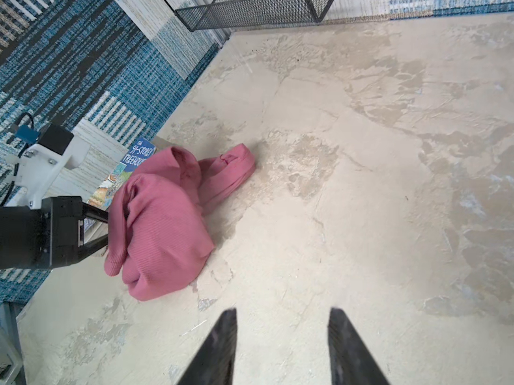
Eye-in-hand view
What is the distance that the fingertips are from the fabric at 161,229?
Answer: about 9.8 inches
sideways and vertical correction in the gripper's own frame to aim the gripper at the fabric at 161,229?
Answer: left by 5.3 inches, then down by 4.0 inches
